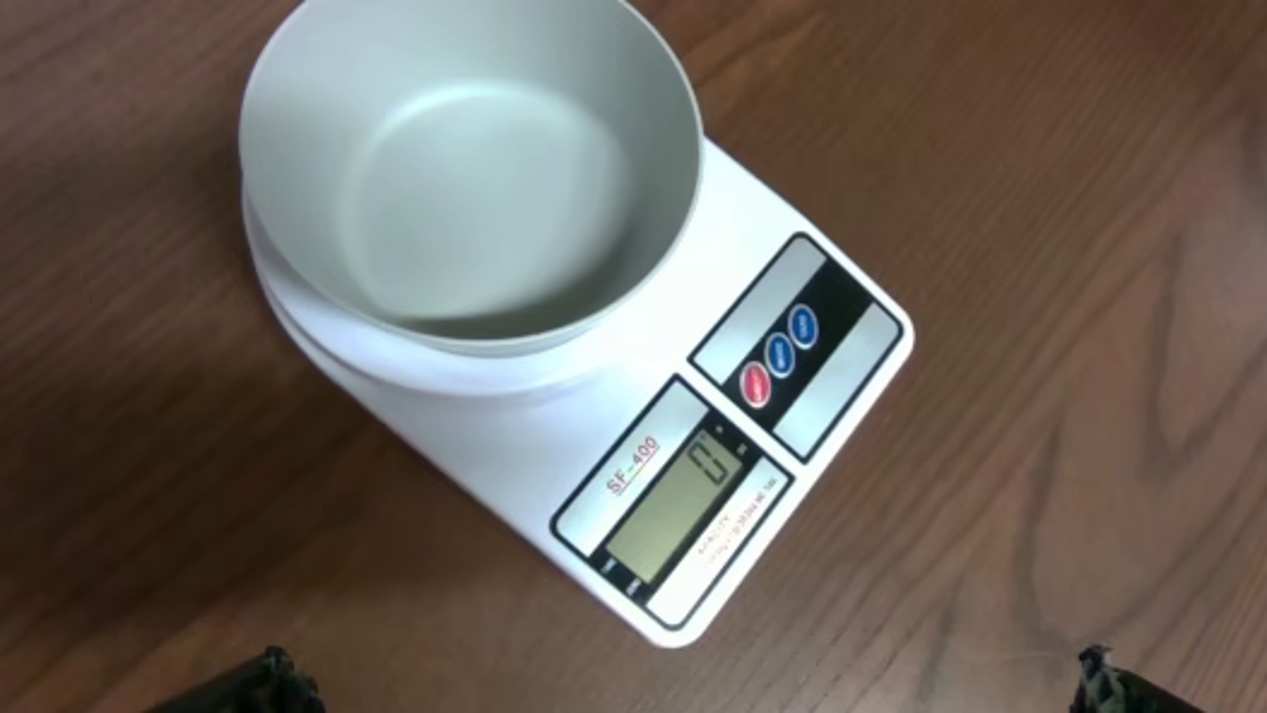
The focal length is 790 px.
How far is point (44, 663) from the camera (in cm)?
23.5
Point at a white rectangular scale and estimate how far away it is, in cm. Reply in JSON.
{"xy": [649, 466], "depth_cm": 26.1}
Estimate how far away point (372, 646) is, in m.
0.25
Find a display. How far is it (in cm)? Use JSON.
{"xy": [641, 545], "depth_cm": 25.6}
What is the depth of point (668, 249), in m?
0.21
